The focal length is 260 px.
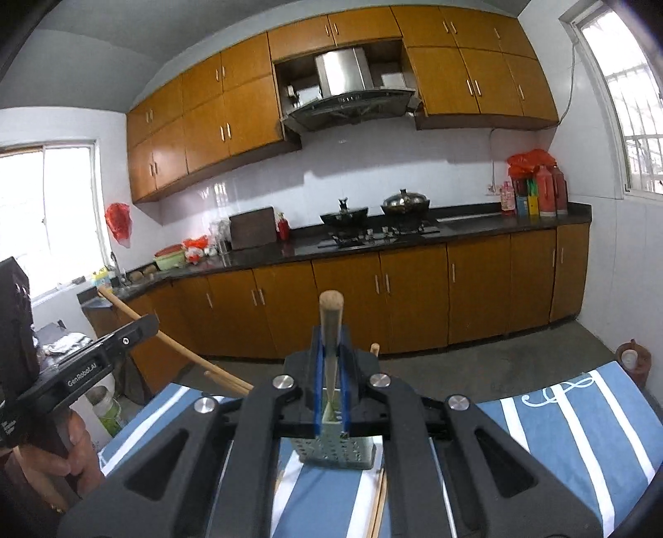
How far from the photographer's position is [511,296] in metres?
1.278

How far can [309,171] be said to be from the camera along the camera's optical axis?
184.2cm

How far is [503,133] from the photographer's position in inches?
57.47

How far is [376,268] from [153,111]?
228.6 centimetres

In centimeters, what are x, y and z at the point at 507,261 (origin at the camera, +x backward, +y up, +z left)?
(-122.8, 5.2, -103.5)

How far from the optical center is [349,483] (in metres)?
0.297

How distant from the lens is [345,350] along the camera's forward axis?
0.097 m

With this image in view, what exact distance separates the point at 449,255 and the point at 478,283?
0.849 ft

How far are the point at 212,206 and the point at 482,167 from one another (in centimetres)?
229.1

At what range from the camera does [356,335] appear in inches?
60.07

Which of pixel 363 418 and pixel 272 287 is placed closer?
pixel 363 418

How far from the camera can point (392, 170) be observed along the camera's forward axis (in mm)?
1734

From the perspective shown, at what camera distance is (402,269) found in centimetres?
135.8

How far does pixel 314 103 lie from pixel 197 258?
1.552 meters

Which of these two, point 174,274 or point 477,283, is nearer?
point 477,283

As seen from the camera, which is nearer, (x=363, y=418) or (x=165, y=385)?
(x=363, y=418)

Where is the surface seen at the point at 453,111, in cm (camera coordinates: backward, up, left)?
(-121.6, 98.5, -75.8)

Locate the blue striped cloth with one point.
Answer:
[580, 418]
